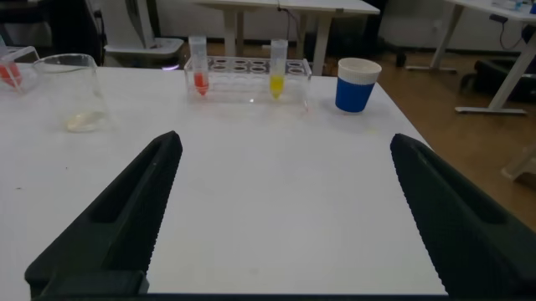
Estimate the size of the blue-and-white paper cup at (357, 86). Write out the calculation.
Actual size ≈ 10.6 cm
Edge pixels: (356, 112), (360, 58)
Apparent size = √((360 − 356)² + (112 − 58)²) = 54 px
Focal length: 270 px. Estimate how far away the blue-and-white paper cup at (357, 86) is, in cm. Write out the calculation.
Distance = focal length × actual size ÷ apparent size = 270 × 10.6 ÷ 54 = 53.0 cm
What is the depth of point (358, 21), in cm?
310.8
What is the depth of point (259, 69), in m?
0.53
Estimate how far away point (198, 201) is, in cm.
34.7
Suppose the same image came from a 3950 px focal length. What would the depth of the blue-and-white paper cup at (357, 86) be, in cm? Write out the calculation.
Distance = focal length × actual size ÷ apparent size = 3950 × 10.6 ÷ 54 = 775.4 cm
